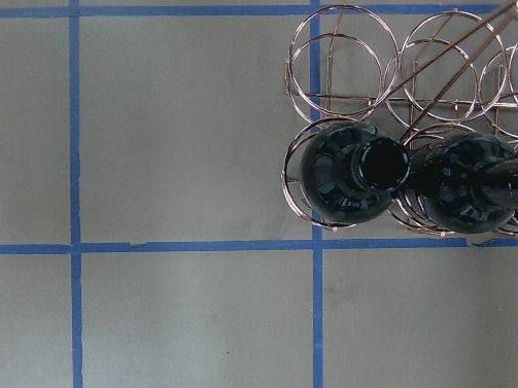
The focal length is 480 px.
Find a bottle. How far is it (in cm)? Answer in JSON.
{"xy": [470, 180], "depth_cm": 30.8}
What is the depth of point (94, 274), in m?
0.48
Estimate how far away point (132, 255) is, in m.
0.48
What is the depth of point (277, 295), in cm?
48.7
